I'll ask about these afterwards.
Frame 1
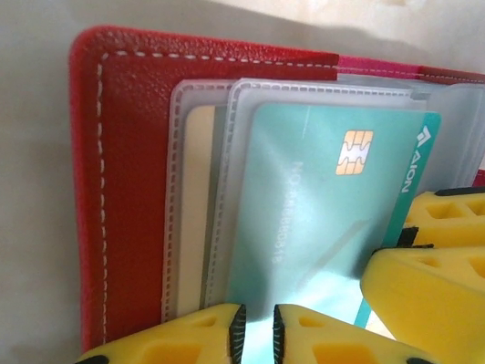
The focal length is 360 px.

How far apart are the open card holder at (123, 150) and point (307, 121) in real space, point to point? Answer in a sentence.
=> My estimate is 3.6 cm.
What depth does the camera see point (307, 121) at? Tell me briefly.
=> About 7.3 cm.
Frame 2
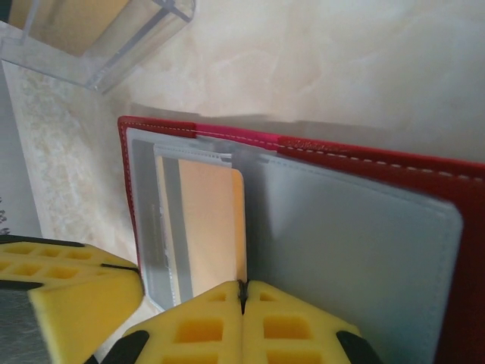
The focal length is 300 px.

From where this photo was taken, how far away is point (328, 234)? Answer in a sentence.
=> Point (328, 234) sits about 7.5 cm away.
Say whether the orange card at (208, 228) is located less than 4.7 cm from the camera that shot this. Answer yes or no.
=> No
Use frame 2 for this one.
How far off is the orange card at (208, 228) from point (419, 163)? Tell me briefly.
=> Somewhere around 6.6 cm.
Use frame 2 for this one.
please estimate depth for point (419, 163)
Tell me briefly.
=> 6.1 cm, roughly.
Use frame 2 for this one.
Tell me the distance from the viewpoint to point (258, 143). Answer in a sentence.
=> Its depth is about 9.2 cm.
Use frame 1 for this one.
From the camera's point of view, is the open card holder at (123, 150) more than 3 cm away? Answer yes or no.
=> Yes
